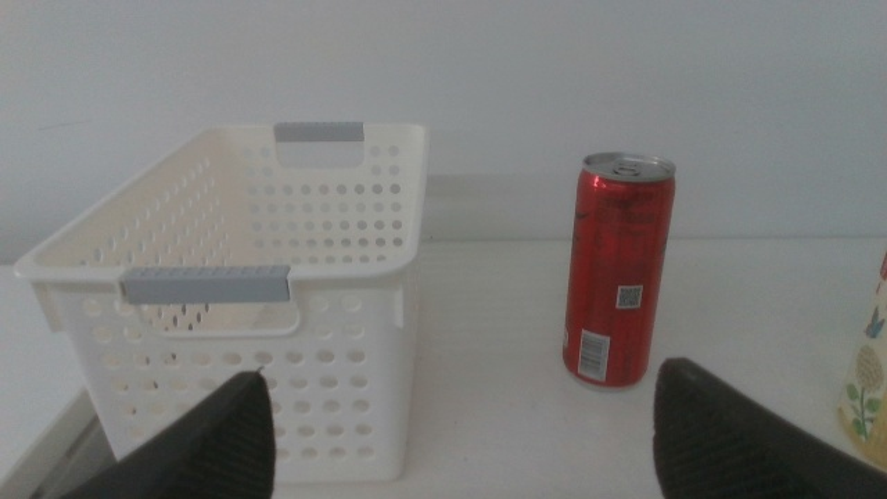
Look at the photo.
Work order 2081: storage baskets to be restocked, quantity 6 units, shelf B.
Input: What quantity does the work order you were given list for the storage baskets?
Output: The work order lists 6 units.
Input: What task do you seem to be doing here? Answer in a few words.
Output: Probably putting a can in a basket
Input: Give the horizontal offset in the image from the fingertips to the red can seen at <620, 270>.
Output: Right: 0.099 m
Input: Along the gripper's pointing direction, how far is the fingertip plane from the red can seen at <620, 270>?
Output: 0.233 m
Input: how much further forward from the jaw tips to the white perforated dustbin seen at <236, 298>
Output: 0.143 m
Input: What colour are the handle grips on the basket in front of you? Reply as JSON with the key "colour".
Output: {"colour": "grey"}
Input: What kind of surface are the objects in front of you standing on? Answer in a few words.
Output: A flat white surface
Input: What lateral offset do the fingertips have to make up to be aligned with the white perforated dustbin seen at <236, 298>?
Output: Left: 0.093 m
